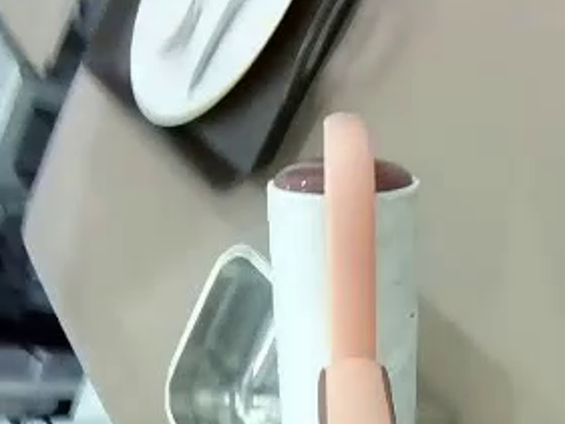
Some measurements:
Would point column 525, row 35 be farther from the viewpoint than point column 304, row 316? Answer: yes
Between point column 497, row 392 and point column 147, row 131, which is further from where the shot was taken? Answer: point column 147, row 131
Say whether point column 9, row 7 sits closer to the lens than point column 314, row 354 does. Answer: no
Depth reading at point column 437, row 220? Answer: about 15.3 inches
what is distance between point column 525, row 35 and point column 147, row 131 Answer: about 15.8 inches
